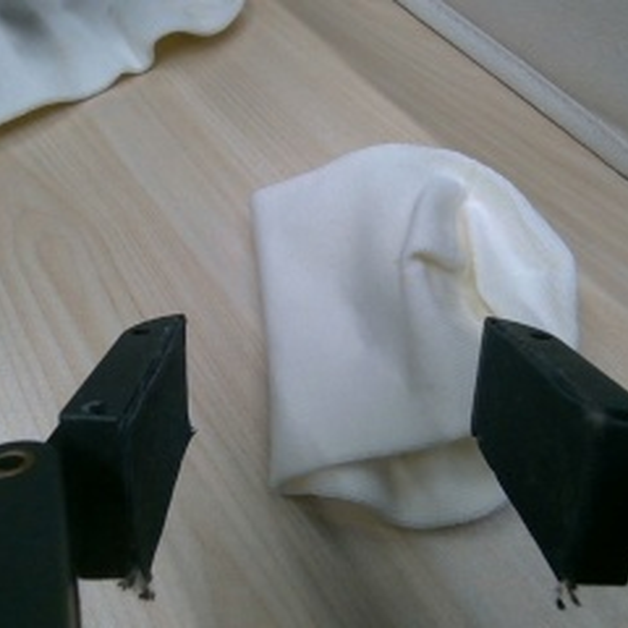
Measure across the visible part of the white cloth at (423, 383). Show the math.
Physical size ≈ 9.6 cm
Edge pixels: (407, 146), (433, 525)
Size in pixels = √((433 - 407)² + (525 - 146)²) = 380 px
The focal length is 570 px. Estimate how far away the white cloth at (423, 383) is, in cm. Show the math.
Distance = focal length × physical size / size in pixels = 570 × 9.6 / 380 = 14.4 cm
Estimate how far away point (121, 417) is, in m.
0.068
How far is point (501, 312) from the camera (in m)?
0.135
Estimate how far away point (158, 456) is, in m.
0.081
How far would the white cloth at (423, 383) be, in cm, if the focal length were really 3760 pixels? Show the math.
Distance = focal length × physical size / size in pixels = 3760 × 9.6 / 380 = 95.0 cm
